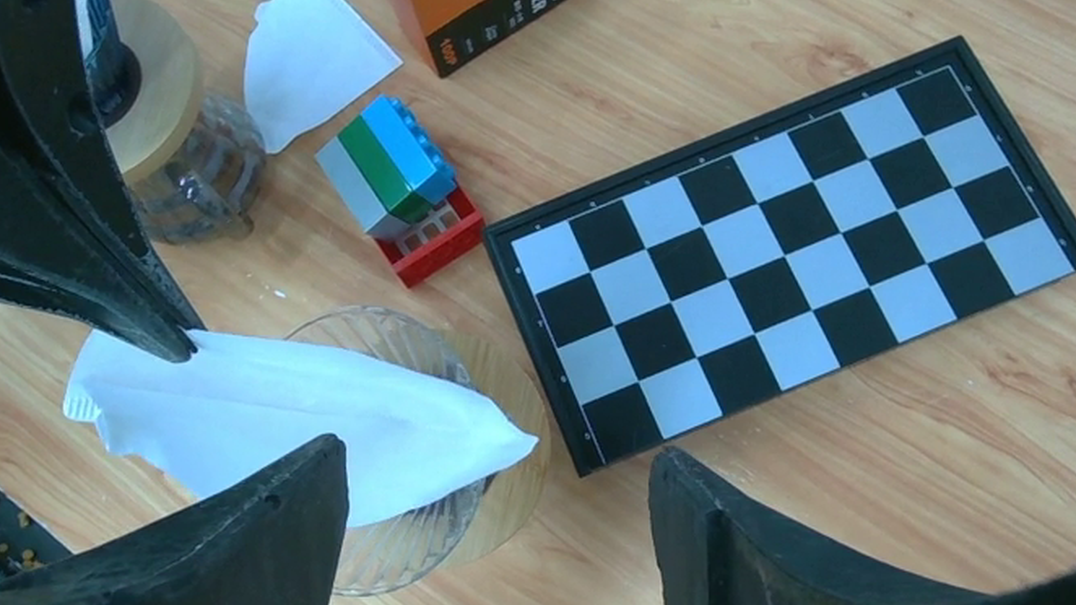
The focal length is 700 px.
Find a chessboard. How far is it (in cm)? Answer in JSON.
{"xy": [802, 243], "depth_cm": 40.4}
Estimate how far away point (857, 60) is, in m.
0.46
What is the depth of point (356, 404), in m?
0.19
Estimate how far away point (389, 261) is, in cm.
43.3
